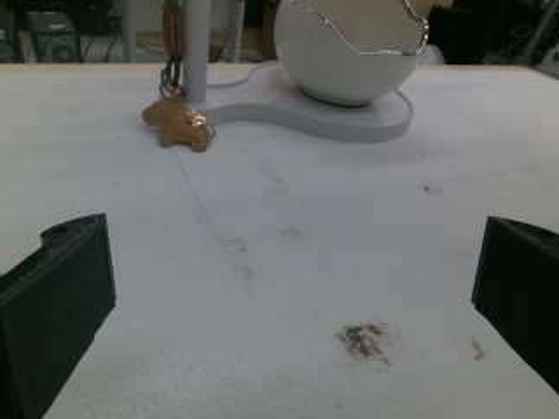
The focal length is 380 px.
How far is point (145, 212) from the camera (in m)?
0.22
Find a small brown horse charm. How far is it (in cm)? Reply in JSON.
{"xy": [184, 128], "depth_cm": 28.4}
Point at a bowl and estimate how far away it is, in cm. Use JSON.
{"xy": [325, 39], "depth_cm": 29.9}
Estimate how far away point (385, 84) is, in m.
0.33
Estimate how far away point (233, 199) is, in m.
0.24
